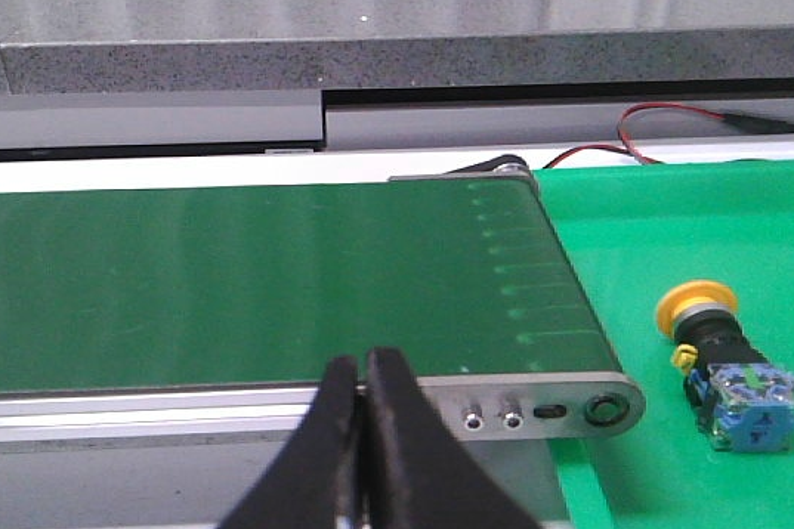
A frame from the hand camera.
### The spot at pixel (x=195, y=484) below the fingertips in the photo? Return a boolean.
True.

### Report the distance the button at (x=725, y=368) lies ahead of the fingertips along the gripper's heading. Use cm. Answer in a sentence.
The along-axis distance from the fingertips to the button at (x=725, y=368) works out to 16.6 centimeters.

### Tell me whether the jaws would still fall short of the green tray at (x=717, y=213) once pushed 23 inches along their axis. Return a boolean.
False

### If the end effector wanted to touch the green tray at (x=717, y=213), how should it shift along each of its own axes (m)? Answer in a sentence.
Using the gripper's own axes, the move from the fingertips to the green tray at (x=717, y=213) is 0.223 meters right, 0.094 meters down and 0.338 meters forward.

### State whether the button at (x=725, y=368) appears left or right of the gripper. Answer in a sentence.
To line up with the button at (x=725, y=368), the gripper must shift right.

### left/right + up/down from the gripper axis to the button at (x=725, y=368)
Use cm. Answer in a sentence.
In the gripper's frame, pointing the fingers straight at the button at (x=725, y=368) calls for a shift of 14.8 centimeters right and 9.8 centimeters down.

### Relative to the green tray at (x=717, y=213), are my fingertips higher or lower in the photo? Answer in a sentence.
The fingertips are lower in the photo.

